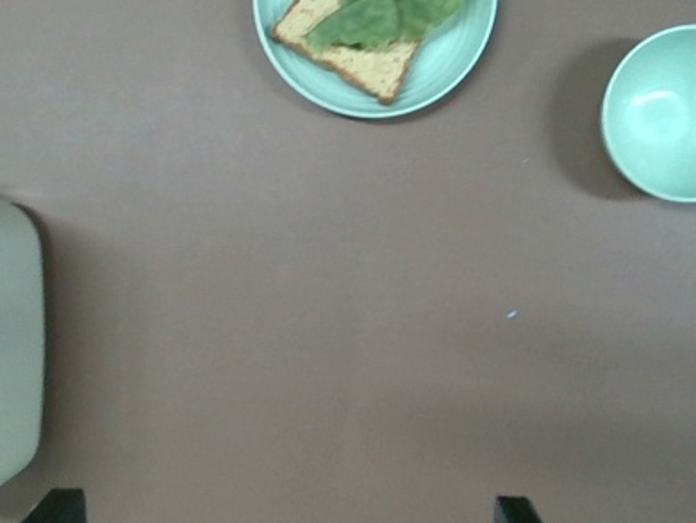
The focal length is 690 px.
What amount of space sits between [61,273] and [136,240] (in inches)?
2.94

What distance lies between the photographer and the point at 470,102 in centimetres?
59.3

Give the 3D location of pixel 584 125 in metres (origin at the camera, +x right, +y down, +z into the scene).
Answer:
(0.200, -0.115, 0.592)

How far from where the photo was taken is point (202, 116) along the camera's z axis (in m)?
0.599

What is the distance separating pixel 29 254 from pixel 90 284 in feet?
0.196

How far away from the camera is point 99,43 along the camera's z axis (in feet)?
1.959

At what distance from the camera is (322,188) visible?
600 mm

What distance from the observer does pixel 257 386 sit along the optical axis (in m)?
0.609

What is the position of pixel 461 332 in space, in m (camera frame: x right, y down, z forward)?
(0.098, 0.062, 0.603)

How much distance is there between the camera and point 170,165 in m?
0.601

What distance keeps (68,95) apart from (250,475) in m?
0.372

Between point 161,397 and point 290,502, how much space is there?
0.148 metres

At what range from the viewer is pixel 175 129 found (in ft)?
1.967

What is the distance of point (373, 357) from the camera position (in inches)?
23.84

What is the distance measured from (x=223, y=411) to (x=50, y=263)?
0.202 metres

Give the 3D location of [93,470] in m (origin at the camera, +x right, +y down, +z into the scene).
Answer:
(-0.230, 0.189, 0.616)

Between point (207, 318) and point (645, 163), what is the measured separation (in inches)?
15.50

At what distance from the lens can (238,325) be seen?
60.7cm
